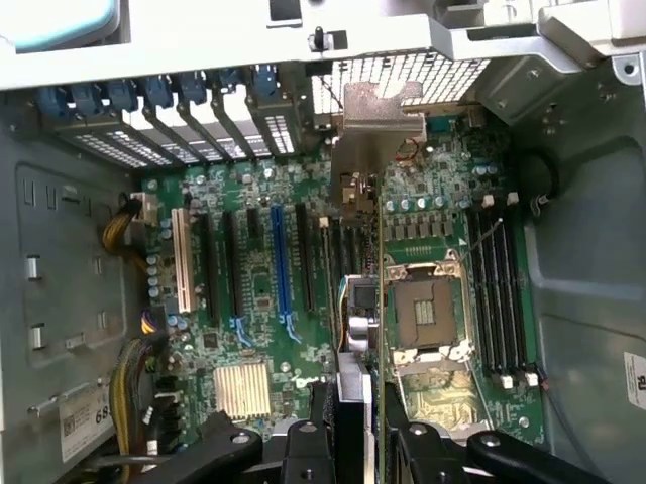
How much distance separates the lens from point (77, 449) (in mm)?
243

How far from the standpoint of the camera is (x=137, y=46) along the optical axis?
0.193m

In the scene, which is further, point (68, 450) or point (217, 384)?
point (217, 384)

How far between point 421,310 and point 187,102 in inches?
9.33

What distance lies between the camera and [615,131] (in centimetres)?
21.5

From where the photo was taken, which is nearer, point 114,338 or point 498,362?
point 114,338

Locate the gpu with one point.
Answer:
(355, 191)

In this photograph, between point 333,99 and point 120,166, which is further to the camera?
point 120,166

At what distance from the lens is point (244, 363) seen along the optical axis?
0.333 m

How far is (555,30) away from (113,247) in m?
0.301

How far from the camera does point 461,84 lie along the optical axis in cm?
27.4

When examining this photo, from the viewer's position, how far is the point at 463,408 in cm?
33.0

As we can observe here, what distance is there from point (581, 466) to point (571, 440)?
0.017 metres

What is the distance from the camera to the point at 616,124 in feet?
0.696

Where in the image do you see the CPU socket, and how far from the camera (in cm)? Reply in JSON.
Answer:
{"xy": [424, 313], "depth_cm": 33.4}

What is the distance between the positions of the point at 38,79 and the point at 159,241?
0.550 ft

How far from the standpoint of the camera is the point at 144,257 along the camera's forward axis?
1.115 feet

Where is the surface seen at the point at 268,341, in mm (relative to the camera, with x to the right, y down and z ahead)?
(-45, 80, 336)

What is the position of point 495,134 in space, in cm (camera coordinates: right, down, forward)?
(14.9, -9.7, 34.0)
